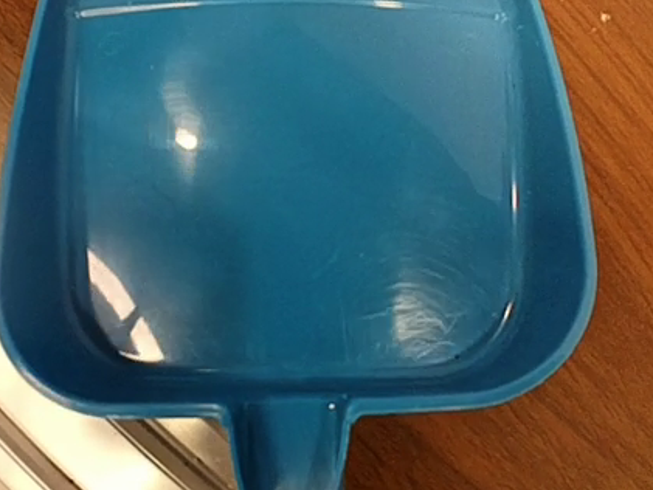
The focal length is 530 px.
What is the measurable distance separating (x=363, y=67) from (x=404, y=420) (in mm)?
87

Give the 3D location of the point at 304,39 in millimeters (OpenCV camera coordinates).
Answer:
(-5, -49, 120)

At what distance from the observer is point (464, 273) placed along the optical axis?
11.3 centimetres

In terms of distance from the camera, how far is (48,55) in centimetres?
10.7

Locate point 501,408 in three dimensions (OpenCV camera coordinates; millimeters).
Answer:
(47, 42, 129)

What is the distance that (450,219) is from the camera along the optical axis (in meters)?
0.115

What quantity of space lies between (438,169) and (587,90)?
0.058 meters

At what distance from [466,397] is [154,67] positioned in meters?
0.099

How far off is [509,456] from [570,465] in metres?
0.021

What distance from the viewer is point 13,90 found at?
0.384ft

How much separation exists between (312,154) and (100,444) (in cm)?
8.9

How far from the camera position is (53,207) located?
10.5 cm

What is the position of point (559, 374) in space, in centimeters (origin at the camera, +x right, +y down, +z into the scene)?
(6.4, 3.4, 13.1)

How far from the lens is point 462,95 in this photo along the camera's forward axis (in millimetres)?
120

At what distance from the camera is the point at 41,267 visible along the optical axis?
9.8cm

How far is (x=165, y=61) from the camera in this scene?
0.117 meters

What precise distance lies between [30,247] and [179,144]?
40 millimetres

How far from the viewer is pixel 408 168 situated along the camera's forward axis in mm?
117
